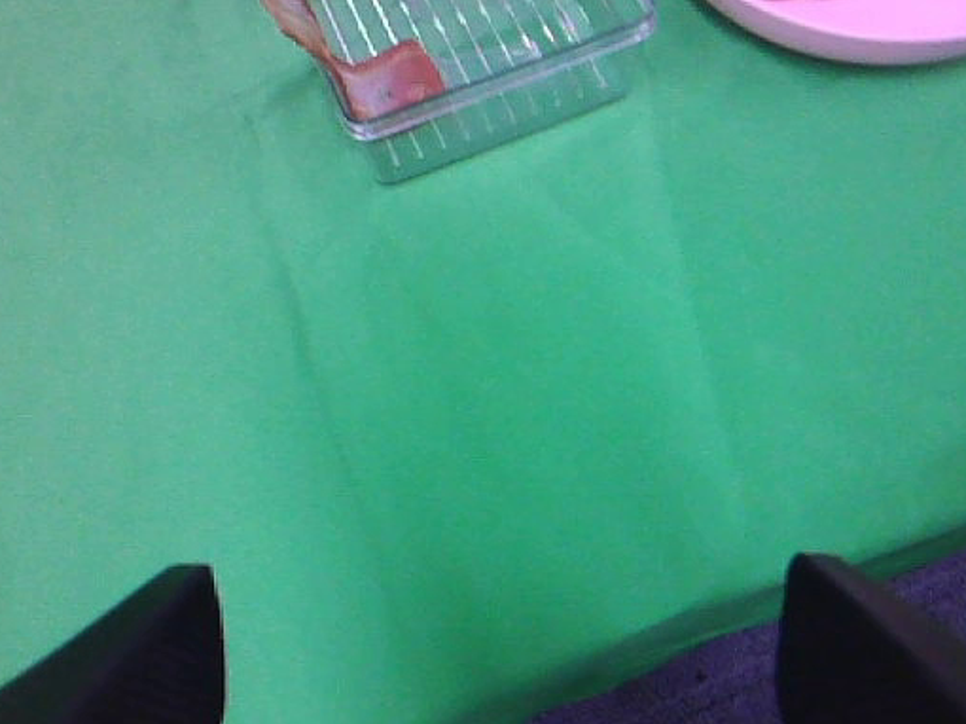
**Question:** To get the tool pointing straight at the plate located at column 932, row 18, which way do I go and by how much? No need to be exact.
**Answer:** Translate 20 cm to the right and 7 cm up.

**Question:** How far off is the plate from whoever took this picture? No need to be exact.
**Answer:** Around 42 cm.

